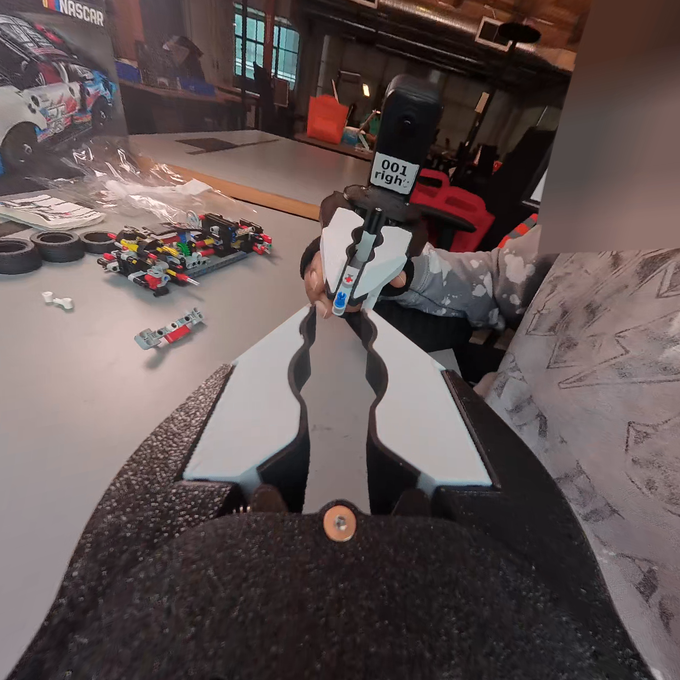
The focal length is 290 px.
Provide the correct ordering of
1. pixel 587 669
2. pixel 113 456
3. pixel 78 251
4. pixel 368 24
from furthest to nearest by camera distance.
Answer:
pixel 368 24
pixel 78 251
pixel 113 456
pixel 587 669

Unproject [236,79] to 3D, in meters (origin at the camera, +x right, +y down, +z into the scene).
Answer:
(-1.473, -3.713, 4.072)

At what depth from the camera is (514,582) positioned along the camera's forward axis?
0.045 meters

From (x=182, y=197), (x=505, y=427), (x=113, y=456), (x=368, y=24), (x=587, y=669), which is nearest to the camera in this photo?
(x=587, y=669)

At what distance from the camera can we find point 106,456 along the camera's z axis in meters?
0.190

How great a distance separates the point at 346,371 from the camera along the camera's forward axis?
0.304 meters

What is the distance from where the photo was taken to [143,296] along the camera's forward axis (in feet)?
1.061

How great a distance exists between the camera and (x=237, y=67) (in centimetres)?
412.1

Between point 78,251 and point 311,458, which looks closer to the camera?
point 311,458

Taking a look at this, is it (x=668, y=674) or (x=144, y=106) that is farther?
(x=144, y=106)

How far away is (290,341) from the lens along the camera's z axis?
0.108 meters

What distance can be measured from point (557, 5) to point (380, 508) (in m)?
7.213

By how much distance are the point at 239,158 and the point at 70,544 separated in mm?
972

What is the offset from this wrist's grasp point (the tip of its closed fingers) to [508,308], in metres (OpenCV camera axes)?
(0.225, -0.028, 0.230)

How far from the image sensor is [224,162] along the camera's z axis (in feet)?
2.521

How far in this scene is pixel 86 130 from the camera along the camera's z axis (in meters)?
0.495

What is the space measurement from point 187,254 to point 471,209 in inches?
36.20

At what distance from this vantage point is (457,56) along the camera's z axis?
4.710m

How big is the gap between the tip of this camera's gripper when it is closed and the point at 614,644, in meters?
0.132

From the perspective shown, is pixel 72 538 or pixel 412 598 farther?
pixel 72 538

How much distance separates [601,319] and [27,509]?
0.392 m

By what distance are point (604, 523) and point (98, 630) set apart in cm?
23.3

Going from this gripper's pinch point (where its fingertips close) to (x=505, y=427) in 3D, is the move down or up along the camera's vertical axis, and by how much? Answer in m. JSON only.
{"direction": "down", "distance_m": 0.037}

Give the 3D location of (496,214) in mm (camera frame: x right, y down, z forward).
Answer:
(563, -451, 1028)

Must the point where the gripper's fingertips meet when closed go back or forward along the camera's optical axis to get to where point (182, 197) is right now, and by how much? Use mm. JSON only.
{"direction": "forward", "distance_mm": 379}

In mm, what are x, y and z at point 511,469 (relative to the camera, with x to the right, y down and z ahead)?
(39, 30, 65)

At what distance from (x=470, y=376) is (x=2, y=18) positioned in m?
0.774
